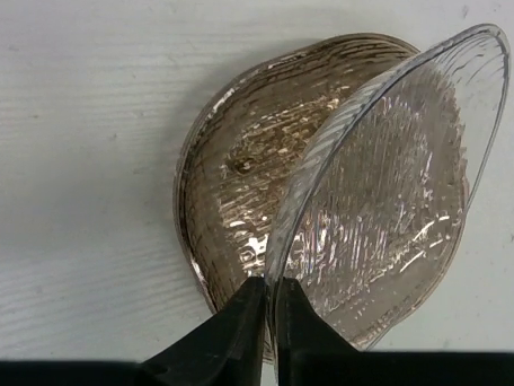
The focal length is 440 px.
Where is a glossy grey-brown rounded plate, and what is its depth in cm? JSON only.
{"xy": [246, 142], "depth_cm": 17.6}
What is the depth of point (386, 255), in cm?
21.5
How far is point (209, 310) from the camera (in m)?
0.211
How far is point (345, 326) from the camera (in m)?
0.213
